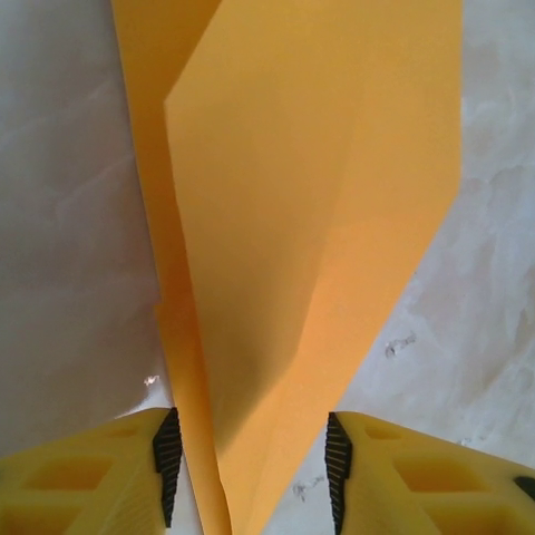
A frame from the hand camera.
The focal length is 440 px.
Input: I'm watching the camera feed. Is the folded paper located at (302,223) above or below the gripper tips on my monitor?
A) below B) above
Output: B
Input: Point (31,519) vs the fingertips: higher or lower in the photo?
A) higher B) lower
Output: B
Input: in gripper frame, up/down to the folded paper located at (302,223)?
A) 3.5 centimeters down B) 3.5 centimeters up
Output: B
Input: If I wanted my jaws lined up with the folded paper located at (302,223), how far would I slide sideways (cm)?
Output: 1.2 centimeters to the right
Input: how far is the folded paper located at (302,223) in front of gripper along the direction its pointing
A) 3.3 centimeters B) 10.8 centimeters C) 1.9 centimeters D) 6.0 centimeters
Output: A
